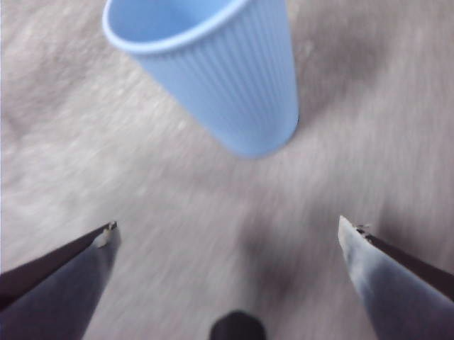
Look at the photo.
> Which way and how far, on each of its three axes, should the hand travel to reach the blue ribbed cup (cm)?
0.5cm left, 6.9cm up, 1.6cm forward
